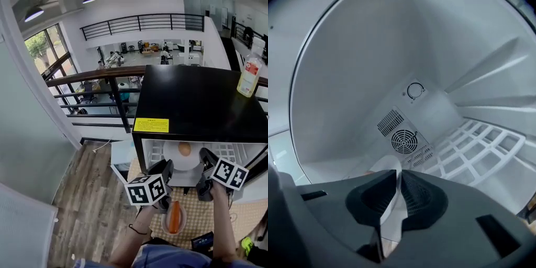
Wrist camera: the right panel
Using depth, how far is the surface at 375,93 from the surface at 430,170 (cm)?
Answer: 19.4
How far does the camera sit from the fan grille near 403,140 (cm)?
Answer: 24.6
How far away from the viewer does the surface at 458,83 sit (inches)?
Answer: 4.0
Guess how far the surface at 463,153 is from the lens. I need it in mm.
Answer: 101
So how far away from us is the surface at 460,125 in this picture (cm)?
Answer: 17.2
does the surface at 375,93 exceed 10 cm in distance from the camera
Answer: yes
